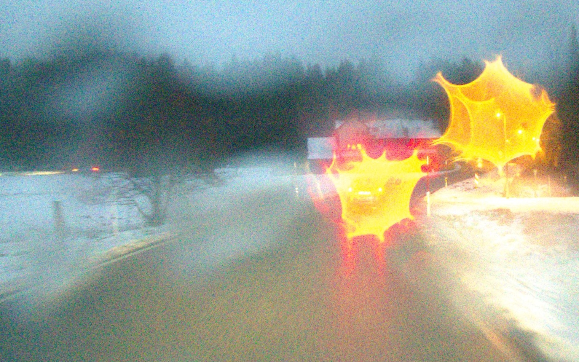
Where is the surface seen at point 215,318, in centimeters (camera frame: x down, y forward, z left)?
(147, 695, 83)

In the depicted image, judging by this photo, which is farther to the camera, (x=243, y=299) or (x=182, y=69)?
(x=182, y=69)

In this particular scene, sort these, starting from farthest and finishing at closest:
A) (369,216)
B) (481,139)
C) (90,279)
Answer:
(481,139) → (369,216) → (90,279)

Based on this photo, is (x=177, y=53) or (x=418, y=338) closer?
(x=418, y=338)

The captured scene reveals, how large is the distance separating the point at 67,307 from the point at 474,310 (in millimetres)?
4936

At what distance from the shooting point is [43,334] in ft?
20.3

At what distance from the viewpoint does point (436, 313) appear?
727 cm

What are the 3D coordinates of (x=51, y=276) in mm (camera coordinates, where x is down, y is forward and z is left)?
(1459, 10140, 3831)

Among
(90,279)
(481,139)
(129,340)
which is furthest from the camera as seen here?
(481,139)

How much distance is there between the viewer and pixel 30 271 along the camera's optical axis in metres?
10.9

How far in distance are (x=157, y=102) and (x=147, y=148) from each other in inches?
102

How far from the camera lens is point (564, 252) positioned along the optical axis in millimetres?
12275

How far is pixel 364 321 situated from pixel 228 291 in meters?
2.43

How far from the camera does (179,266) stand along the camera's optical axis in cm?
1133

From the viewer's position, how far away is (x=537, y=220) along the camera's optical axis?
18.1 meters

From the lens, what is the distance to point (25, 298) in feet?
27.1

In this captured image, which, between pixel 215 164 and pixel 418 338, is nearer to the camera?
pixel 418 338

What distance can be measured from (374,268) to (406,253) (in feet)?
7.71

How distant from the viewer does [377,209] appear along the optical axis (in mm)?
25309

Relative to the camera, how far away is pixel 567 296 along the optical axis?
890 cm

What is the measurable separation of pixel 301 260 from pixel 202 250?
2415mm

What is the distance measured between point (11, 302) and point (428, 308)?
5.23 m

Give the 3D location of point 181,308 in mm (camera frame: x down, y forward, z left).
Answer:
(1472, 7521, 1304)
